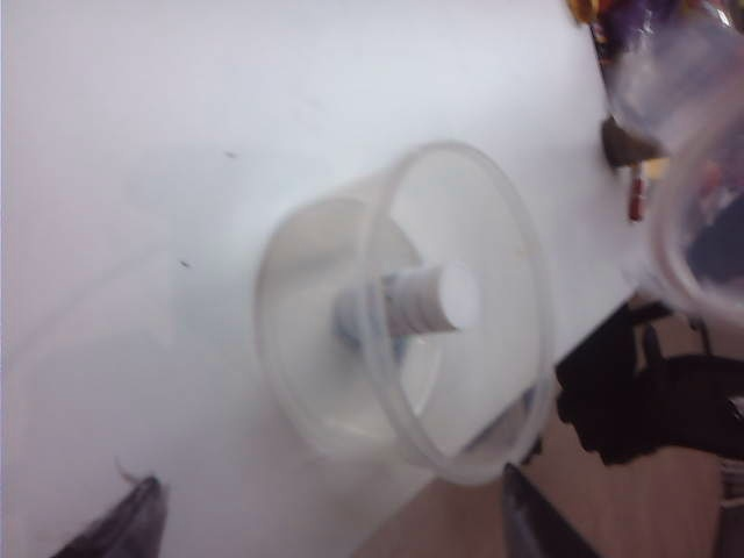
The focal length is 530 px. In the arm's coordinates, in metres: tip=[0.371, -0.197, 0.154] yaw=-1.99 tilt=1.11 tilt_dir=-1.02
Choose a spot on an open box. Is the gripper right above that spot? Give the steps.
Open box: pixel (401, 315)
Where the gripper would land: (67, 471)
Error right in the image: about 0.112 m
Error up in the image: about 0.068 m
Image right, in the arm's axes = (cos(yaw), sin(yaw)) = (cos(-1.99), sin(-1.99)) = (-0.407, -0.913)
Image up, in the arm's axes = (-sin(yaw), cos(yaw)) = (0.913, -0.407)
Move = error right * image right + error up * image up = 0.112 * (-0.407, -0.913) + 0.068 * (0.913, -0.407) = (0.017, -0.130) m
Goal = tip + move = (0.371, -0.197) + (0.017, -0.130) = (0.388, -0.327) m
Distance to move = sqrt(0.017^2 + (-0.130)^2) = 0.131 m
Lined up (within 0.02 m)? 0.131 >= 0.02, so no
